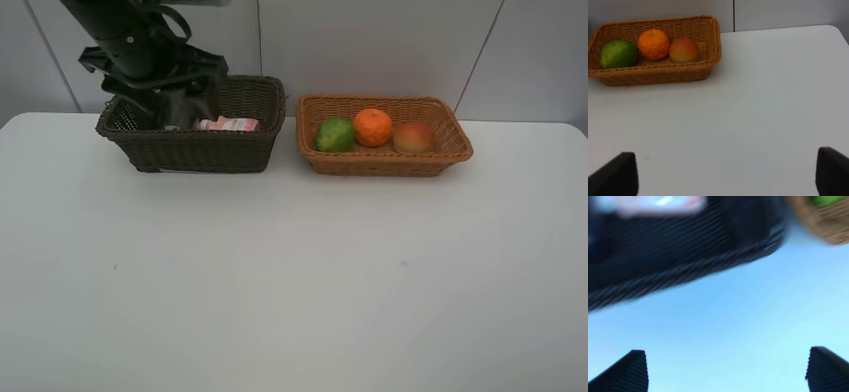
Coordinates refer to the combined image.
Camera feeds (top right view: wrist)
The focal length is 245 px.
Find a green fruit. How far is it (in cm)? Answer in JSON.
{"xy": [618, 53], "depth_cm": 53.2}
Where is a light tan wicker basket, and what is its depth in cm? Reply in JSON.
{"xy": [653, 73], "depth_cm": 49.5}
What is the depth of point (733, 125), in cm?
46.6
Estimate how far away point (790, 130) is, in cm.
44.9
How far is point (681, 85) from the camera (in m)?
0.55
